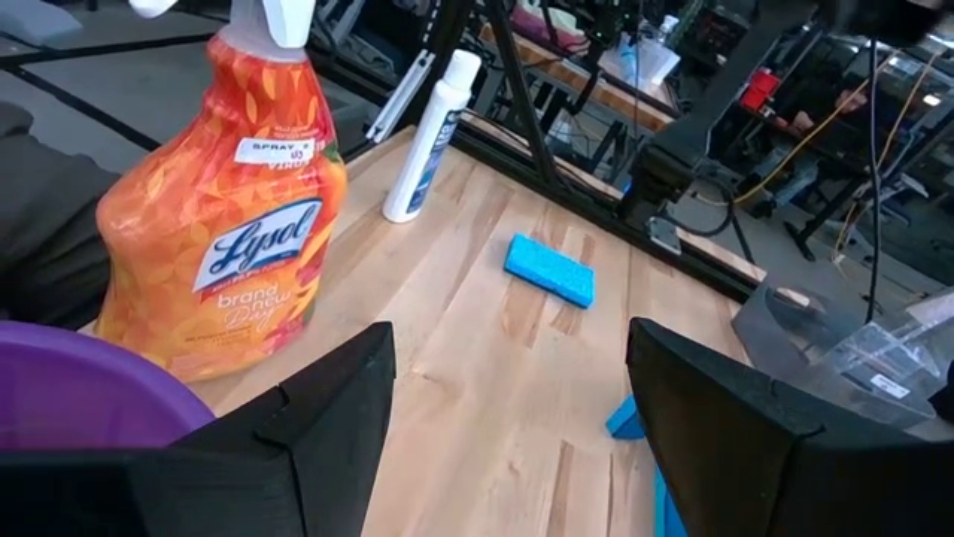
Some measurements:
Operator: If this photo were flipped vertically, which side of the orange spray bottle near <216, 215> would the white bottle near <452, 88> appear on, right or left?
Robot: right
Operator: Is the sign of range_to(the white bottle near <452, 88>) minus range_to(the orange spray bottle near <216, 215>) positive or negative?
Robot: positive
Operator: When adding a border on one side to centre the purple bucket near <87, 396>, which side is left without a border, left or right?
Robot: right
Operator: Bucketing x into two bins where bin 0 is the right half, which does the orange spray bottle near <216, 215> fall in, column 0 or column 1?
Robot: column 1
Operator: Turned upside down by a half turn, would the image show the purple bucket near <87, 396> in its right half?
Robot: yes
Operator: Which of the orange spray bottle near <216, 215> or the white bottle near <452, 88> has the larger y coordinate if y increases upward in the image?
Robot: the white bottle
